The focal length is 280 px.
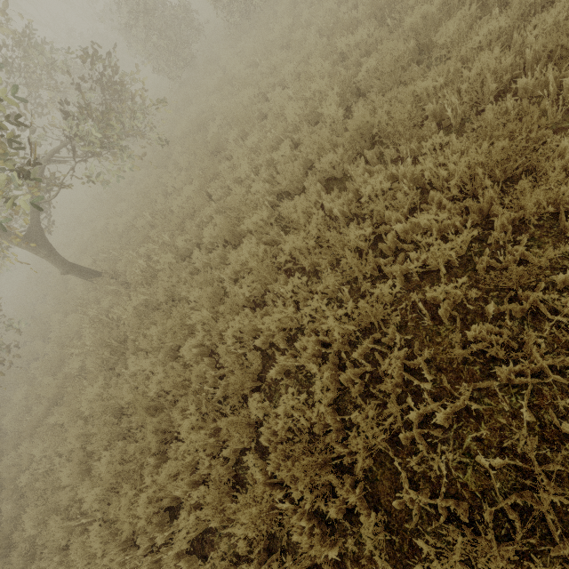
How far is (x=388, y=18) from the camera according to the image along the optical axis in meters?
6.09

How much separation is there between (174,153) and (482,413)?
12.0 meters

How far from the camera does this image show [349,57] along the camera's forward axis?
664 cm

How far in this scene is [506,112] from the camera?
13.1ft

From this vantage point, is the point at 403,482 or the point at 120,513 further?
the point at 120,513

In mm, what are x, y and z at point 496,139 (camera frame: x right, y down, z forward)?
(2926, -2006, 3926)

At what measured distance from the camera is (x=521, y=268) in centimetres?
279

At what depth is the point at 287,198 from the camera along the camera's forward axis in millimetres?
6242

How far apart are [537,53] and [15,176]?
25.5 ft

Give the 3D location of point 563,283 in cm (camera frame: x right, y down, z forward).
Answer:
(284, -1, 290)

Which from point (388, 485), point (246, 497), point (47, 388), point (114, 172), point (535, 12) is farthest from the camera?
point (114, 172)

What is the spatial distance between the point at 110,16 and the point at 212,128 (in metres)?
21.3

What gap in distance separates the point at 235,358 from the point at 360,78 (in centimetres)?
604

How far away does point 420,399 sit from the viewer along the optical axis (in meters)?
3.31

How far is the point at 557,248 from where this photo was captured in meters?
3.06

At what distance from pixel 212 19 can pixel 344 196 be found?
57.2ft

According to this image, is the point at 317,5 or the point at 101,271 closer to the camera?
the point at 317,5

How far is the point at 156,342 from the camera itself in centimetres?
630

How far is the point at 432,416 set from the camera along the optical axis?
318 cm

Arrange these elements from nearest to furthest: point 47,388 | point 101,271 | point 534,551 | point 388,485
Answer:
point 534,551 < point 388,485 < point 47,388 < point 101,271

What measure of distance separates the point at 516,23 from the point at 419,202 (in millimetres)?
2897

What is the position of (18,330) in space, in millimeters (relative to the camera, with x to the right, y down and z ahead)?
(-8921, 1534, 9531)

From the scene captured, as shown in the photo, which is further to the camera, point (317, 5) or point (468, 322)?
point (317, 5)
